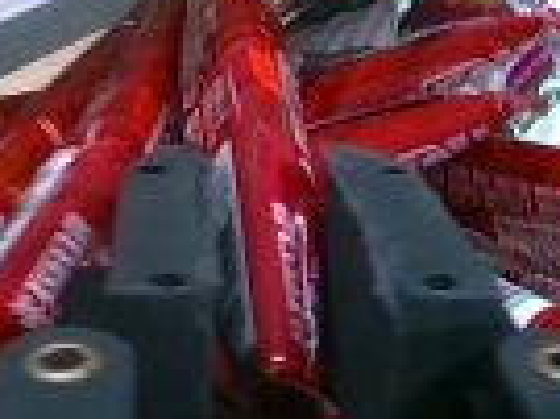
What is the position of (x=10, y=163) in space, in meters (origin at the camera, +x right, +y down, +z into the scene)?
(-0.031, -0.005, 0.098)

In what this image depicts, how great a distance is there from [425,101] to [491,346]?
0.206ft

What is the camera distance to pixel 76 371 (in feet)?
0.200

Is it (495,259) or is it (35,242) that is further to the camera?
(495,259)

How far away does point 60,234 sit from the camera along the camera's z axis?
8.4 cm

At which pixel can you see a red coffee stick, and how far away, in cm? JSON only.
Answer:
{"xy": [250, 143], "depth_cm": 9.8}

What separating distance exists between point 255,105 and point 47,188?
2.6 cm

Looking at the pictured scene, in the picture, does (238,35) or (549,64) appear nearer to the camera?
(238,35)

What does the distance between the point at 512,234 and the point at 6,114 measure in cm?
7.5

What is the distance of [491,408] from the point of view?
67mm

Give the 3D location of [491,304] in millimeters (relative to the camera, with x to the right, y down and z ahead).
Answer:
(16, 7, 70)

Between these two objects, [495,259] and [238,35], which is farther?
[495,259]

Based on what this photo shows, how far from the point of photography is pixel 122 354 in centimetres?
6.1

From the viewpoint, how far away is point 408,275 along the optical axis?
72 millimetres

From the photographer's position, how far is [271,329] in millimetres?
78

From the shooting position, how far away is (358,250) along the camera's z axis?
3.09 inches

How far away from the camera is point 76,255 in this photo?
0.274ft
